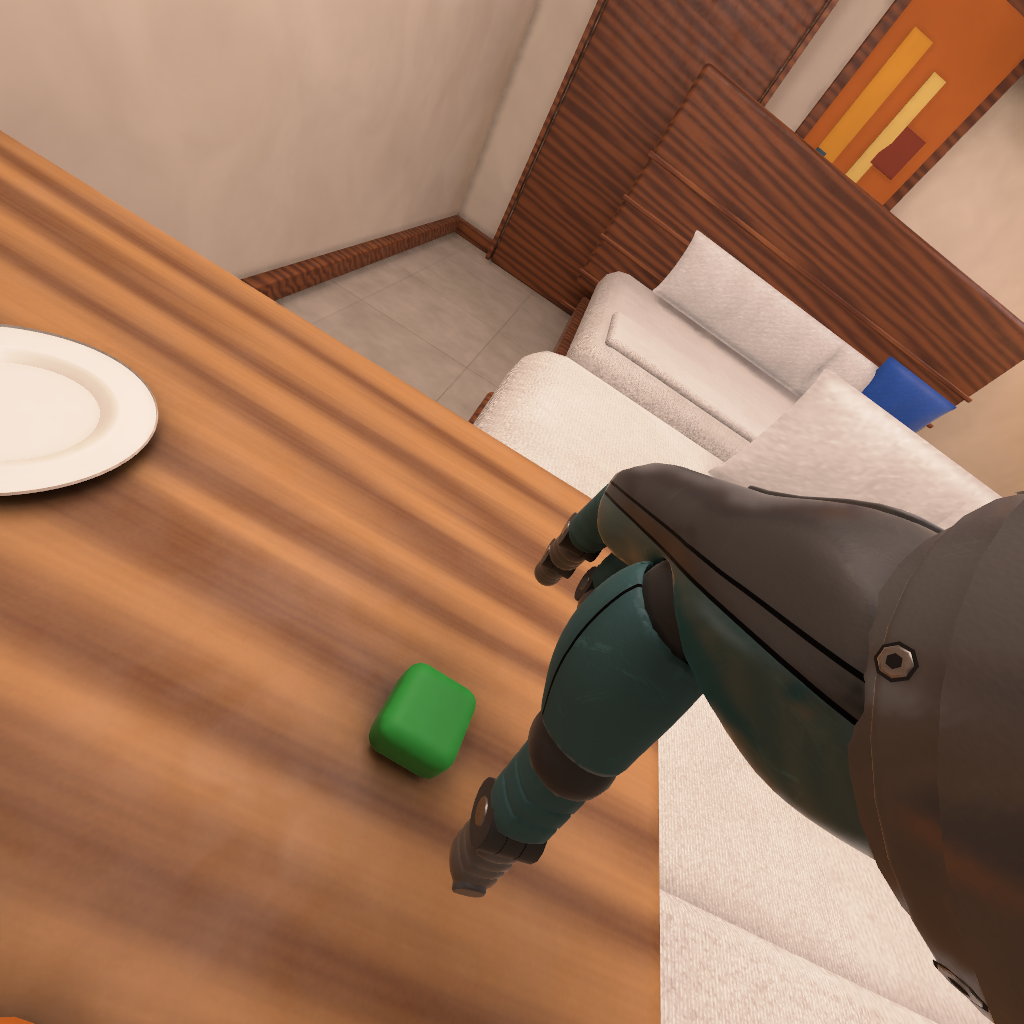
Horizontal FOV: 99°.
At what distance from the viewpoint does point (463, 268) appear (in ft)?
9.254

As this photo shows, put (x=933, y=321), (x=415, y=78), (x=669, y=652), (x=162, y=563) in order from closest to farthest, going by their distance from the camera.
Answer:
(x=669, y=652) < (x=162, y=563) < (x=415, y=78) < (x=933, y=321)

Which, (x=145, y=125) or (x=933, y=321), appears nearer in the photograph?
(x=145, y=125)

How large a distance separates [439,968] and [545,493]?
0.306 m

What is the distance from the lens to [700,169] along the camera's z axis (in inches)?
93.04

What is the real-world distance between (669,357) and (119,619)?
1.938 metres

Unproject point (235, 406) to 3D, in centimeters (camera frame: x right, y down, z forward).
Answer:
(-18.5, -7.1, 29.3)

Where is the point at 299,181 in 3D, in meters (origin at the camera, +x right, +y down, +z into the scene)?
(-0.732, -1.139, 1.507)

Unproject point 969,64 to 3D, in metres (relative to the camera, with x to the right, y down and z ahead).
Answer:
(2.224, -2.176, 2.126)

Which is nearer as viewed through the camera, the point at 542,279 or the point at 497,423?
the point at 497,423

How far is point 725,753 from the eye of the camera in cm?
63.1

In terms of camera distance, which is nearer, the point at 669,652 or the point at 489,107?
the point at 669,652

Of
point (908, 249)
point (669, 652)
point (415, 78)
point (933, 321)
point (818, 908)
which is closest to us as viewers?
point (669, 652)

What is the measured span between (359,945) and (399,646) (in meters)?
0.119

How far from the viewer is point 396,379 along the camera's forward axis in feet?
1.310

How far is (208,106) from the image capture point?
1.075 metres

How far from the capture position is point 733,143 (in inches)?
89.38

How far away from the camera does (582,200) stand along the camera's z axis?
2.809 m

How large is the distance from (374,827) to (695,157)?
10.288 ft

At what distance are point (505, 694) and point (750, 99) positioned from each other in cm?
310.7

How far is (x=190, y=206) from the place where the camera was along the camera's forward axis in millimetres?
1179

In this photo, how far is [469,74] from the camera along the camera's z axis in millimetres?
2193

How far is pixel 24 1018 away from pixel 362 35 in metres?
2.136
